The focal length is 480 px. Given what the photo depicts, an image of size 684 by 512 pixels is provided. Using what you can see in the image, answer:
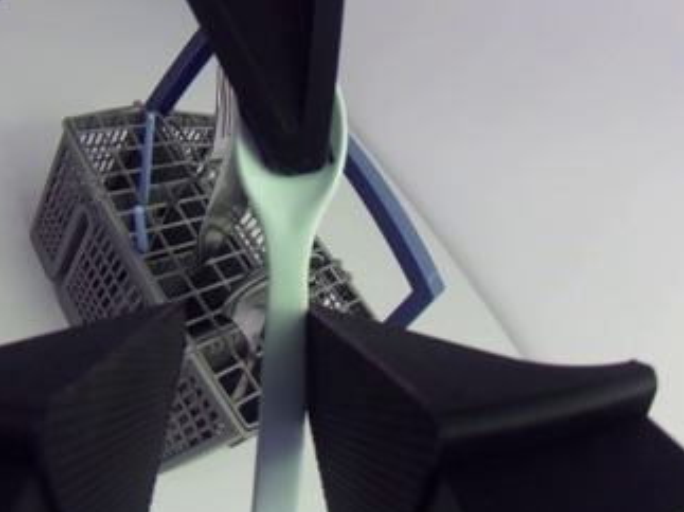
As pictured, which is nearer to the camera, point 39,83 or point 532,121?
point 39,83

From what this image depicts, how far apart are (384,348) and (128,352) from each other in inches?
1.47

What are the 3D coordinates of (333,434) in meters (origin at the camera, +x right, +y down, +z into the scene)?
(0.000, 0.032, 0.081)

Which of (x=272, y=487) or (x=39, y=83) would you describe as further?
(x=39, y=83)

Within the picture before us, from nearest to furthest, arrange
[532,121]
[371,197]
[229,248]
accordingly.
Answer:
[371,197]
[229,248]
[532,121]

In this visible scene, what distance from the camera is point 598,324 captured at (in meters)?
0.683

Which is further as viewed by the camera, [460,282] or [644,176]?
[460,282]

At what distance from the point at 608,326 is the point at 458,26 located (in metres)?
0.534

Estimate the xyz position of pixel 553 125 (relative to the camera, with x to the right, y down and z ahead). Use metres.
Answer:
(0.330, -0.182, 0.666)

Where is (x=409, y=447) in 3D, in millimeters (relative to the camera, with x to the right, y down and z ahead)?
(8, 22, 51)

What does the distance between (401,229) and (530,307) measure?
1.940 feet

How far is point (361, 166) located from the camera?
234mm

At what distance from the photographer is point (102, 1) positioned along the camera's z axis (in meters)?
0.588

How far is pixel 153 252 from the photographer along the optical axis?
249mm

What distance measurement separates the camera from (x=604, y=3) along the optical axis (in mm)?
572

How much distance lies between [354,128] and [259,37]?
0.804 meters

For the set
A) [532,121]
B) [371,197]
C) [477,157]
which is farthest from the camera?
[477,157]

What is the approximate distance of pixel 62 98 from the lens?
424 mm

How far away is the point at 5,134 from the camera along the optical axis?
0.348 meters

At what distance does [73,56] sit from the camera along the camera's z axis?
0.471m

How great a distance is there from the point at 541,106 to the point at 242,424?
64.6 centimetres

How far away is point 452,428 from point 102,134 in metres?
0.303

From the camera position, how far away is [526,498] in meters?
0.039
